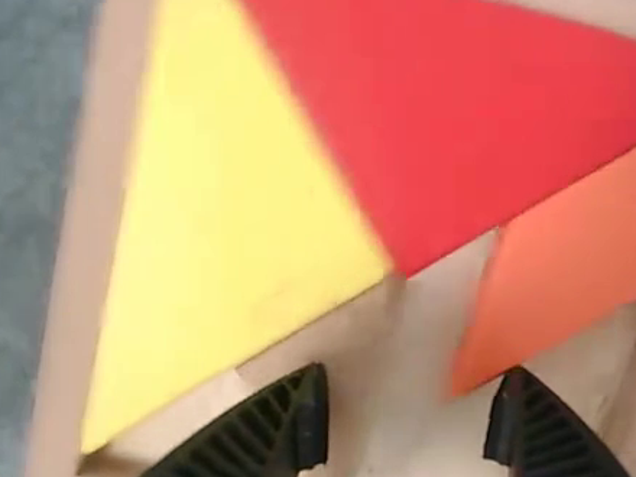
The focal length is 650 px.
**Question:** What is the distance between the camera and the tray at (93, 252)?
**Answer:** 13.6 cm.

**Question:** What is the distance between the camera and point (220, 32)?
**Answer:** 12.8 cm.

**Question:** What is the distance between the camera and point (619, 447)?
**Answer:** 12.8 cm.

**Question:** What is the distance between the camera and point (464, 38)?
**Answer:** 12.1 cm.

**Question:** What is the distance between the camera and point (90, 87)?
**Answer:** 13.2 cm.

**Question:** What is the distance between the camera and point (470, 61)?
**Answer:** 12.2 cm.

